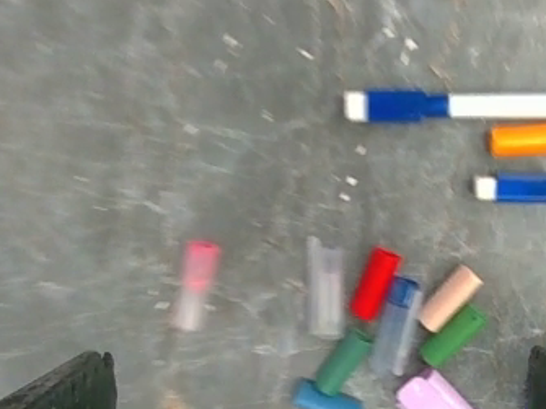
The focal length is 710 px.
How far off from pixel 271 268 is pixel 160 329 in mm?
60

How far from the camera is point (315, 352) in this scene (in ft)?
1.025

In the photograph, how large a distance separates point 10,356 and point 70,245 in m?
0.063

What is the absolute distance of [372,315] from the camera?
0.981ft

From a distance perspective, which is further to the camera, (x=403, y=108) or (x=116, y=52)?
(x=116, y=52)

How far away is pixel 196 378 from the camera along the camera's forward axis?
1.058 feet

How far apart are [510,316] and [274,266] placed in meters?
0.106

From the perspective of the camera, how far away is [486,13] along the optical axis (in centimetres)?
28.7

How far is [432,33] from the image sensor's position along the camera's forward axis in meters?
0.291

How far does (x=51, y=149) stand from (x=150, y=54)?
0.061 meters

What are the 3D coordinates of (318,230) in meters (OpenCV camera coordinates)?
(0.020, 0.012, 0.307)

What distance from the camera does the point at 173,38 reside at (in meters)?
0.308

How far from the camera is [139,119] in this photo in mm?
314

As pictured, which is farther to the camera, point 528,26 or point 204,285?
point 204,285

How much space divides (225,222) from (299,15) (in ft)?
0.302

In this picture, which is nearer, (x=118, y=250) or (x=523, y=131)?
(x=523, y=131)

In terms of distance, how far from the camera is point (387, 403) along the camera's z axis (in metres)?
0.310

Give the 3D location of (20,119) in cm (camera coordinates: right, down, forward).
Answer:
(-11.0, -3.6, 32.3)

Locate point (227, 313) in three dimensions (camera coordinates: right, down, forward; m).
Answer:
(-0.020, 0.050, 0.317)

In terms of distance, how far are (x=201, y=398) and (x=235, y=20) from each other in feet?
0.551

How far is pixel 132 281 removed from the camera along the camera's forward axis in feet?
1.058
